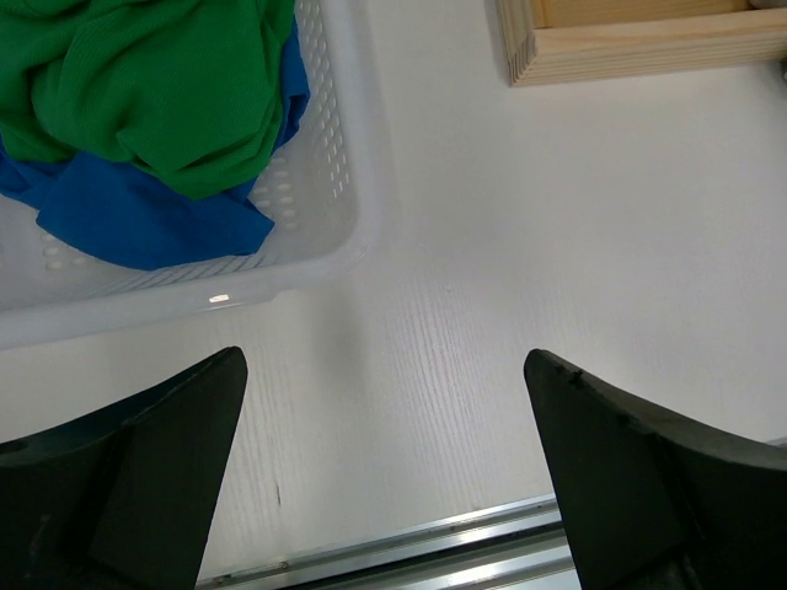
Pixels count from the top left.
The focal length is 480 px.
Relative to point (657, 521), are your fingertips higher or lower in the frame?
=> higher
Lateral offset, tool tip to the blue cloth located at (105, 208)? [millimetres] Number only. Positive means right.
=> -172
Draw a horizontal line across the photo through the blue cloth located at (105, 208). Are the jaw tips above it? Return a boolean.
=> false
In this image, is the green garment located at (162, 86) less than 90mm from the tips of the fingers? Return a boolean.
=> false
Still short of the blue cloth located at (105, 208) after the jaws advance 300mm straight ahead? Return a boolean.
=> false
